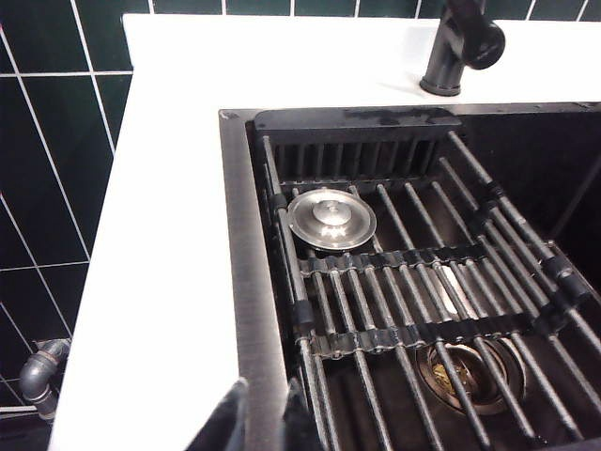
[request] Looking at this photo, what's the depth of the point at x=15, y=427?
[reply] about 97.2 centimeters
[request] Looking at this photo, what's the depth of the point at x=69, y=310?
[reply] about 73.9 centimeters
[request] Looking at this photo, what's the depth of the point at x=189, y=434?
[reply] about 19.7 centimeters
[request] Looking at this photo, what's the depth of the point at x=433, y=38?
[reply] about 53.3 centimeters
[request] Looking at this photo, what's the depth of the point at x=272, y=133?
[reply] about 40.6 centimeters
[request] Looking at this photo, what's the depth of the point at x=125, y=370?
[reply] about 21.8 centimeters
